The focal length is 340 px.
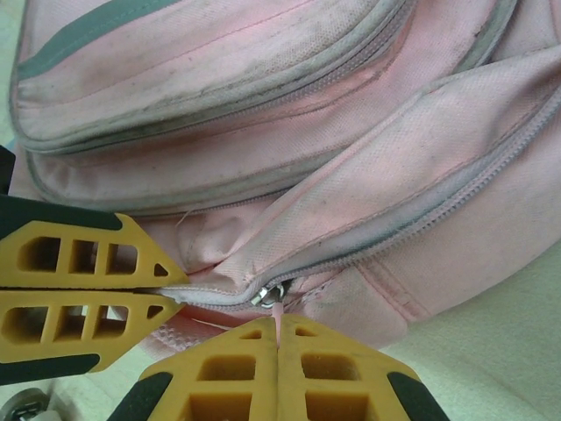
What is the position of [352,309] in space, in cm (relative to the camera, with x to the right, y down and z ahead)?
(2.5, 3.5, 11.9)

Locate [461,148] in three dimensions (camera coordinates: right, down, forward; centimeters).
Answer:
(5.4, -1.8, 10.2)

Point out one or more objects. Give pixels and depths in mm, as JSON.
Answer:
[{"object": "slider", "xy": [267, 296], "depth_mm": 116}]

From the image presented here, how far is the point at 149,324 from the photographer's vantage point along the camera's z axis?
11.5cm

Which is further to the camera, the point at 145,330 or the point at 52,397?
the point at 52,397

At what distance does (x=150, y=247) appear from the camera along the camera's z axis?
0.120 metres

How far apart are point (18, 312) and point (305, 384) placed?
86mm

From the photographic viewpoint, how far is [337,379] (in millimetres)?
74

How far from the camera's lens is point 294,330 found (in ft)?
0.270

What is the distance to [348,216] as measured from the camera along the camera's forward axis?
109mm

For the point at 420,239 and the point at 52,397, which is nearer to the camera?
the point at 420,239

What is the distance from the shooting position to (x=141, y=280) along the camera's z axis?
116mm

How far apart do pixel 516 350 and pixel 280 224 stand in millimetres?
95

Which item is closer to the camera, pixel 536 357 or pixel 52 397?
pixel 536 357

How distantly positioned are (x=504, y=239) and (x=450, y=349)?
0.152 ft

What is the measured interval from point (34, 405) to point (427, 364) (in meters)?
0.263

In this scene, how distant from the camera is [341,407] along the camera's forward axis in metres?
0.060

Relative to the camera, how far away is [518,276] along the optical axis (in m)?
0.125
